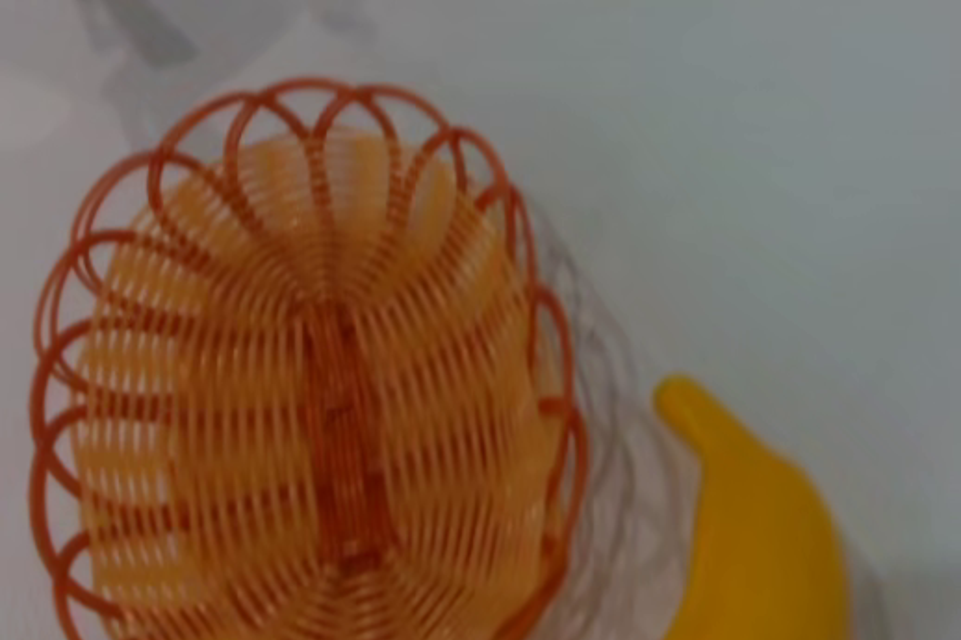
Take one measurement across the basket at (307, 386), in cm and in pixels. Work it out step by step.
True span ≈ 12.8 cm
Edges: (39, 362), (572, 362)
Apparent span = 572 - 39 = 533 px
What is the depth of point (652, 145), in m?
0.356
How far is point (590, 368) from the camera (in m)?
0.306
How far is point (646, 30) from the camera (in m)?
0.389
